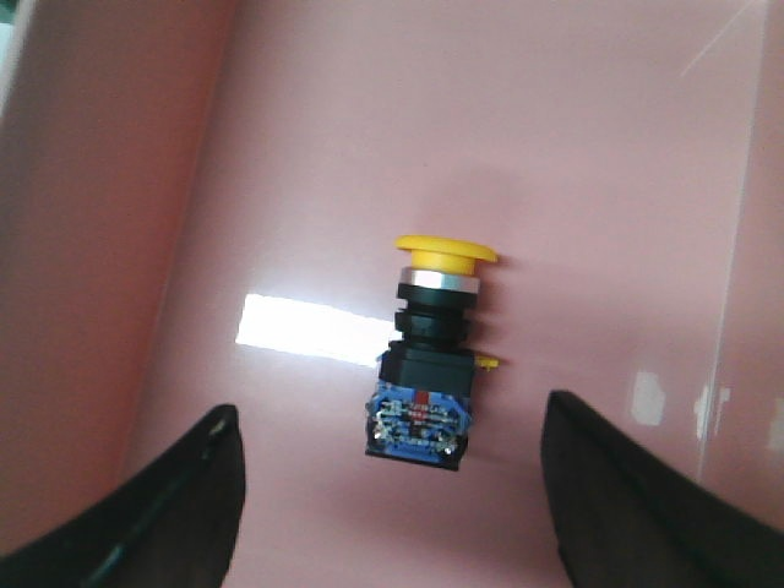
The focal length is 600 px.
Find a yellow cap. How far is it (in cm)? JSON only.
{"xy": [439, 254], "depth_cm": 21.1}
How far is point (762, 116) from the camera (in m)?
0.228
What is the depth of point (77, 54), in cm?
18.1
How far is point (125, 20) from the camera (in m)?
0.199
